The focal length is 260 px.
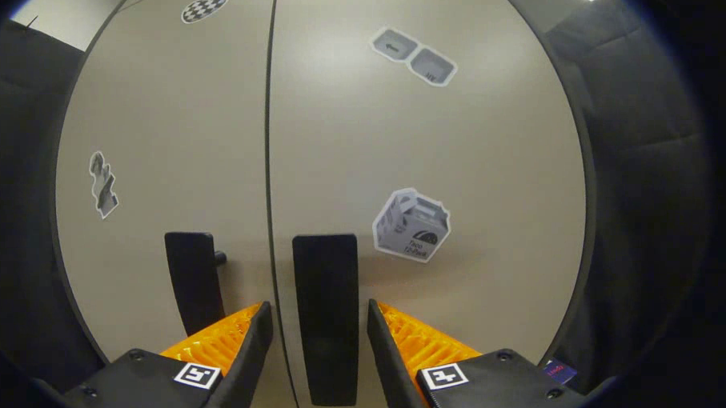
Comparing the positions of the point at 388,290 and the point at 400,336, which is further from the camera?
the point at 388,290

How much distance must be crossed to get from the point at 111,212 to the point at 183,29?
0.194 m

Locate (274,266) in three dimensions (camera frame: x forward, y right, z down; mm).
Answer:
(146, -53, 43)

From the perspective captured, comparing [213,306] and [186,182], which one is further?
[186,182]

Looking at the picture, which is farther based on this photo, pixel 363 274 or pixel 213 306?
pixel 363 274

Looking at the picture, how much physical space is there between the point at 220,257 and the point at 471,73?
0.224 metres

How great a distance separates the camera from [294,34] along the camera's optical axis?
0.474ft

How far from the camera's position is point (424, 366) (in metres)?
0.078

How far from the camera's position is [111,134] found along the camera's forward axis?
12.8cm

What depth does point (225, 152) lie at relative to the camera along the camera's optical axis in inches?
5.57

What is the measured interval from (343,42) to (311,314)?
0.634 ft

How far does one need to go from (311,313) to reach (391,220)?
74mm

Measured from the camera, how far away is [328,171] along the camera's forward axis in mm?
148

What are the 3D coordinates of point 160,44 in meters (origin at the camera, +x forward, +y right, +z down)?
(0.132, -0.174, -0.165)

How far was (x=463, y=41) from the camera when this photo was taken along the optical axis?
0.511 ft

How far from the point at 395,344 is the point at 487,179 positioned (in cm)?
12.5

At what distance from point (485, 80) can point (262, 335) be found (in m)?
0.240

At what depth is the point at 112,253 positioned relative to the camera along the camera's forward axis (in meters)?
0.129

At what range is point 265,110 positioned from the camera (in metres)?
0.144

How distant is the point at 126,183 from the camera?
13.2cm

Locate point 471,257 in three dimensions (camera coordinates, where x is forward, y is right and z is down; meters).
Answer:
(0.156, 0.072, 0.039)
